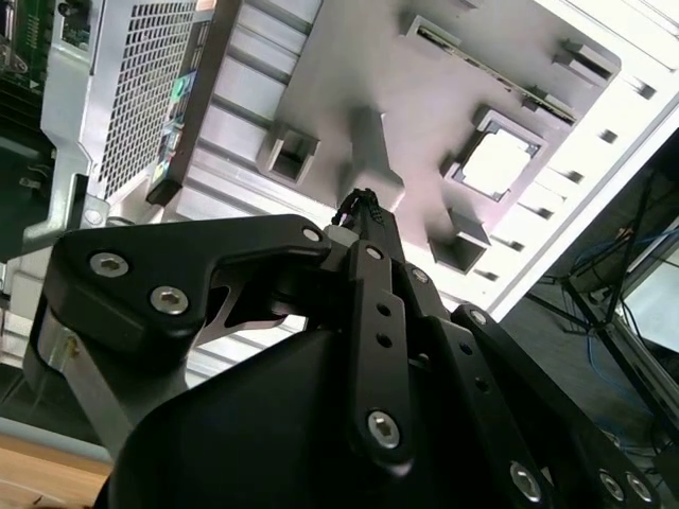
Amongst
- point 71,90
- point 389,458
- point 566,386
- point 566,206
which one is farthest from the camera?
point 566,386

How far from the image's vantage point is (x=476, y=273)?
42.4cm

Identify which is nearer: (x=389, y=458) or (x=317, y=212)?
(x=389, y=458)

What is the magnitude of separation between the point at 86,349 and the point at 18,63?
0.343 metres

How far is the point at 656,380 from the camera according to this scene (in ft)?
3.522

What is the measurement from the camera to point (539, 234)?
15.56 inches

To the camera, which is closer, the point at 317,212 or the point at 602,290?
the point at 317,212

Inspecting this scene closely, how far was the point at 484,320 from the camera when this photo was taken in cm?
12.0

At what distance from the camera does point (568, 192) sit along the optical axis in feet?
1.218

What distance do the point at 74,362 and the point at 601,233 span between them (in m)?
1.546

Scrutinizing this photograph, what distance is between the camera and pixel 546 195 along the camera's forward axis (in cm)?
37.4

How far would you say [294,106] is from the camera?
335 mm

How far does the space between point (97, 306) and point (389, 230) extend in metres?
0.102

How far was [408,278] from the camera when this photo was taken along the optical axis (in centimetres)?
12.3

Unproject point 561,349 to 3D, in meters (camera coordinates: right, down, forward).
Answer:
(0.842, 0.370, 1.570)

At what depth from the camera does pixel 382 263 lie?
0.118 metres

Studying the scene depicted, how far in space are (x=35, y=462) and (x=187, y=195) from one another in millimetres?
778

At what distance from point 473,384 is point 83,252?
0.256ft

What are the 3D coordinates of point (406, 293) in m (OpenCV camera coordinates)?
(0.019, 0.012, 0.119)

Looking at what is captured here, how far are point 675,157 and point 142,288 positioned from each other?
1443mm

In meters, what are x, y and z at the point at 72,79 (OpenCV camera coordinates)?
(-0.108, -0.070, 0.170)

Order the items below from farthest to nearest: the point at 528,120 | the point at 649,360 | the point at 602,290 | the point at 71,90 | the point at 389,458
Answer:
1. the point at 602,290
2. the point at 649,360
3. the point at 528,120
4. the point at 71,90
5. the point at 389,458
